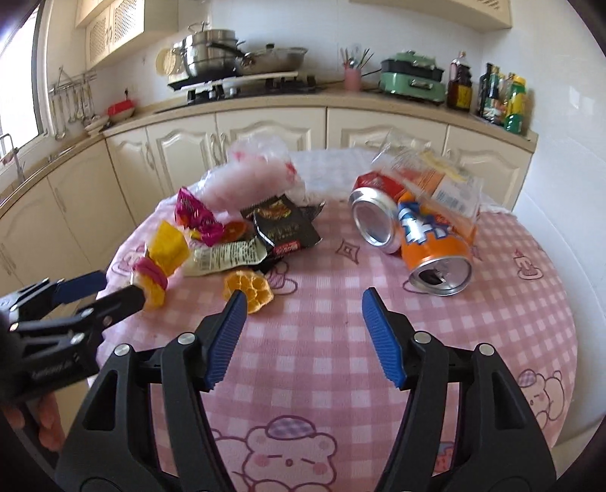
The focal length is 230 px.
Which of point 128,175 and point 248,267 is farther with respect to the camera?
point 128,175

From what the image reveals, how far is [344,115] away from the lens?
26.21 inches

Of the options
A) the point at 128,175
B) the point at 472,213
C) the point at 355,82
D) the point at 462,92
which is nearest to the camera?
the point at 472,213

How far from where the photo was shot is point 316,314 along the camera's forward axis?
0.166 meters

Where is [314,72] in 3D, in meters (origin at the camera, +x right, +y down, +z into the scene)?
(0.050, -0.855, 1.030)

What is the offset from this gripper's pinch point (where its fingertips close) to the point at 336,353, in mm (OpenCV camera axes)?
(20, 44, 11)

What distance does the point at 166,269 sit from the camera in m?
0.176

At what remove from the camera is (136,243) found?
0.231m

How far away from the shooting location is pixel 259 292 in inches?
6.92

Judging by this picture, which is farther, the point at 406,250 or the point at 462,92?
the point at 462,92

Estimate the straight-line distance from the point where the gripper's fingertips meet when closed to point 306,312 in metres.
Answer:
0.044

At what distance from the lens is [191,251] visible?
220 mm

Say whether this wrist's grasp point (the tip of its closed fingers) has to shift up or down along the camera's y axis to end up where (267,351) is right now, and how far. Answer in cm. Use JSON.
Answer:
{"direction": "down", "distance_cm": 4.3}

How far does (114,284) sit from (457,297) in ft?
1.086

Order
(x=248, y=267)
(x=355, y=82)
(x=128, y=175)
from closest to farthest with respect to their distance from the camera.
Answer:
(x=248, y=267) < (x=355, y=82) < (x=128, y=175)

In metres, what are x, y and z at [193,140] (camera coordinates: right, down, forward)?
(-0.452, -0.378, 0.819)

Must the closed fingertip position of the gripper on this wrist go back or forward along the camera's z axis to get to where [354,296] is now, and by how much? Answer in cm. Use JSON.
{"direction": "forward", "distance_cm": 4.8}

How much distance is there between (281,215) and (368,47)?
1194 mm

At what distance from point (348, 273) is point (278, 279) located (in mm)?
60

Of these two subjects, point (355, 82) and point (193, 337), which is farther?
point (355, 82)

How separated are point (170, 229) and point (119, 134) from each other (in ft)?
3.882

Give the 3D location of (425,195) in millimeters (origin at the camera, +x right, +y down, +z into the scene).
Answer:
(91, -28, 157)

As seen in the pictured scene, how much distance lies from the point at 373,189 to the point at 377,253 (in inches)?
2.44

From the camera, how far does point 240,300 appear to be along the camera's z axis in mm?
108

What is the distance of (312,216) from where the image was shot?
0.737ft

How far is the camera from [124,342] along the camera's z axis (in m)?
0.133

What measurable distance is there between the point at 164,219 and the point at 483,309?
37.1cm
